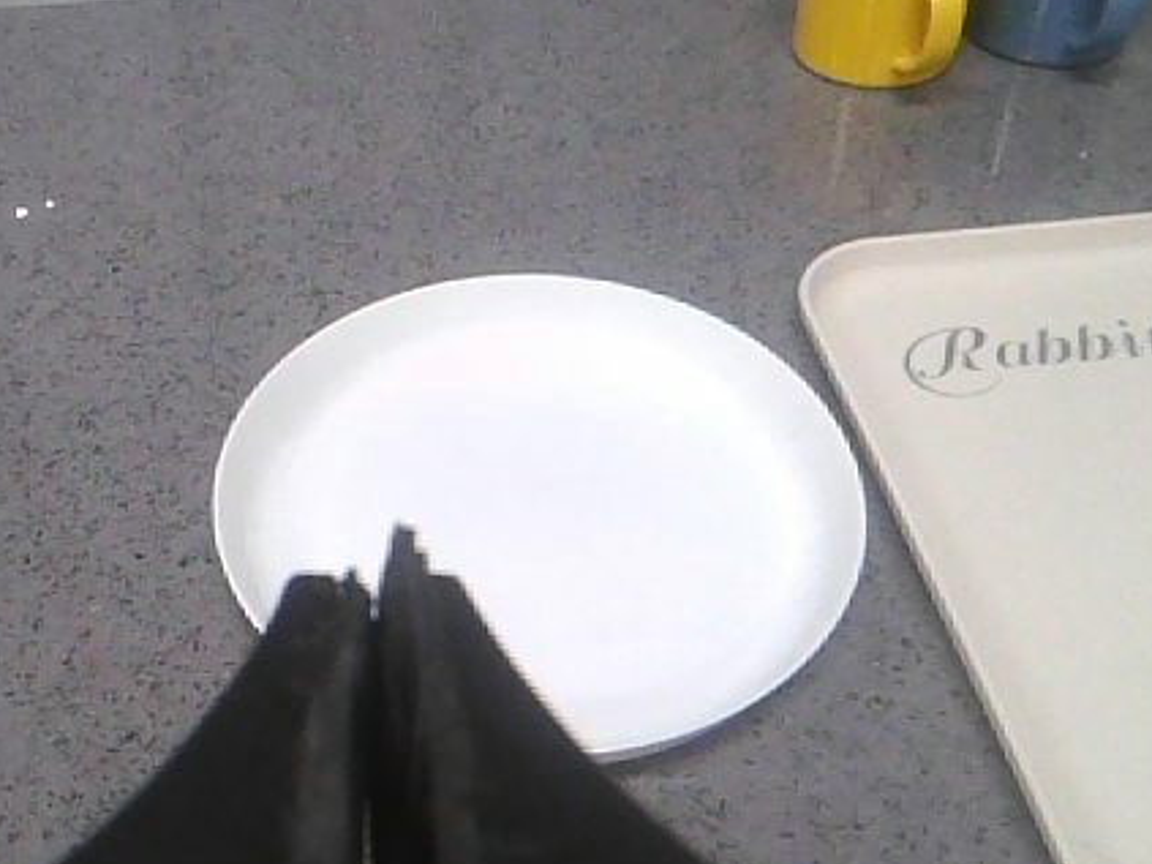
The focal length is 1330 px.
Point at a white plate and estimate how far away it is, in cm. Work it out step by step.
Location: (630, 481)
Edges: (259, 383), (844, 607)
Apparent size = sqrt((844 - 259)^2 + (607 - 383)^2) = 626 px
Physical size ≈ 18.4 cm
Depth = focal length * physical size / apparent size = 1330 * 18.4 / 626 = 39.1 cm
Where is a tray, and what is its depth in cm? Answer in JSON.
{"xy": [1041, 377], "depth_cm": 42.4}
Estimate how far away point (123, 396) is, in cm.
45.2
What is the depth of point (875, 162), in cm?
52.6
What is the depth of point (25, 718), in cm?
35.8
